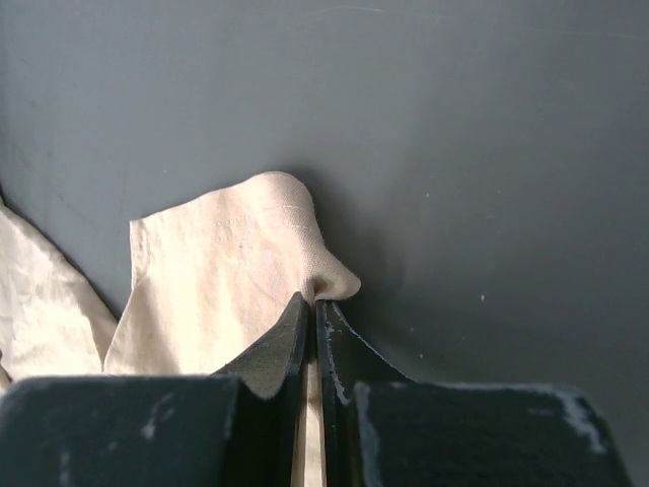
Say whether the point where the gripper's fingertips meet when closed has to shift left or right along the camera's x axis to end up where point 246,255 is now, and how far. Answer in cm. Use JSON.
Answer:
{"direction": "left", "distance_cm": 3.0}

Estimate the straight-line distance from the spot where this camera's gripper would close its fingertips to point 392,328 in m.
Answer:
0.032

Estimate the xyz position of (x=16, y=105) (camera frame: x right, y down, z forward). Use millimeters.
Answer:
(-287, -132, 366)

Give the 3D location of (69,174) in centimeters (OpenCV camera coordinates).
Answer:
(-19.3, -5.5, 29.8)

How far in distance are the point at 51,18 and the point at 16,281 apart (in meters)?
0.244

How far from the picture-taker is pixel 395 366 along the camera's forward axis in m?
0.132

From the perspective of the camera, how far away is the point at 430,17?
115 millimetres

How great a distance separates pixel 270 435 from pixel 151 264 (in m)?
0.200

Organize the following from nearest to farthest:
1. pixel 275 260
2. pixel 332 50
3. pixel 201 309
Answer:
pixel 332 50 < pixel 275 260 < pixel 201 309

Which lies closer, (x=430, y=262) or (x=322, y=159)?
(x=430, y=262)

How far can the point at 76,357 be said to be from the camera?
30.7 centimetres

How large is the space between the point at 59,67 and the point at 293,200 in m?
0.266

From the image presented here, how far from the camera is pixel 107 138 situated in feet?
0.829

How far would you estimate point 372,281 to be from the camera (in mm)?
135

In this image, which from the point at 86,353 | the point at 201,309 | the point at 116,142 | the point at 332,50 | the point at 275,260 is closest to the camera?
the point at 332,50

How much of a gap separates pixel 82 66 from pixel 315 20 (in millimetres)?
210

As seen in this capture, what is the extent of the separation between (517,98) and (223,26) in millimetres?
131

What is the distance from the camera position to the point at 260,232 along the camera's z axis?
164mm

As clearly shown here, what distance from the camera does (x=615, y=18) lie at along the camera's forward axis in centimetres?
8.8

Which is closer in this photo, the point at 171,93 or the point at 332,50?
the point at 332,50

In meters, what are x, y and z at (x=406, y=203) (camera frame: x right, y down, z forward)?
(0.026, -0.014, 0.125)

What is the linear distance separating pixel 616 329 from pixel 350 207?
0.269 ft

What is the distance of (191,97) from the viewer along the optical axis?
192 millimetres

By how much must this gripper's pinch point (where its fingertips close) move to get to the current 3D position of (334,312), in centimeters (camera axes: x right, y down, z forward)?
(0.7, -0.1, -3.1)

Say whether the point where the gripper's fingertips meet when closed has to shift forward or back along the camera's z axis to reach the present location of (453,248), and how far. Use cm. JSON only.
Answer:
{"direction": "back", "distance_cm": 3.3}

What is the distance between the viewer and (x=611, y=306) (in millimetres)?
93

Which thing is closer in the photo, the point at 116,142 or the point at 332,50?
the point at 332,50
